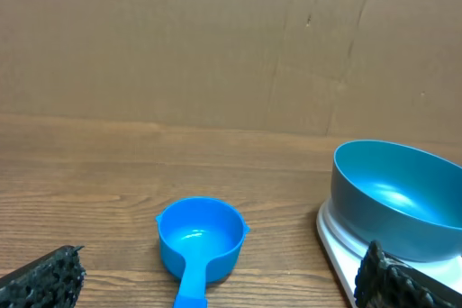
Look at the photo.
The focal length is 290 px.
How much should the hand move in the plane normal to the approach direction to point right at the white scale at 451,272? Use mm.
The alignment correction needed for the white scale at 451,272 in gripper coordinates is 237 mm right and 167 mm down.
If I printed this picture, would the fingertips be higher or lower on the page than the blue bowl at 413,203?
In the picture, the fingertips appear lower than the blue bowl at 413,203.
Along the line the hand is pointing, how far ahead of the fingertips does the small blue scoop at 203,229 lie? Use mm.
195 mm.
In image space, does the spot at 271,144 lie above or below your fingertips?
In the camera image, the spot at 271,144 is above the fingertips.
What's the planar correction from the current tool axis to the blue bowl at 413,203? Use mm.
Aligning the claw with the blue bowl at 413,203 in the gripper's frame takes 242 mm right and 142 mm down.
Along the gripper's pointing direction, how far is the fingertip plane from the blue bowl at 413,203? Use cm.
Roughly 24 cm.
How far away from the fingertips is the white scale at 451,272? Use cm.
I'd put it at 33 cm.
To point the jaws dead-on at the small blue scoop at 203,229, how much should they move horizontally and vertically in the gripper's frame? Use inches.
Move the gripper 1 in left and 6 in down.
